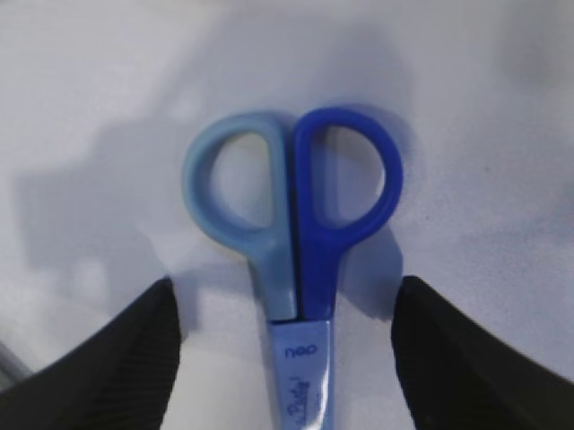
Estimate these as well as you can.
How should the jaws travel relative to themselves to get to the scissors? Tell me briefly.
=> Approximately 0.2 cm right, 1.4 cm up and 0.4 cm back.
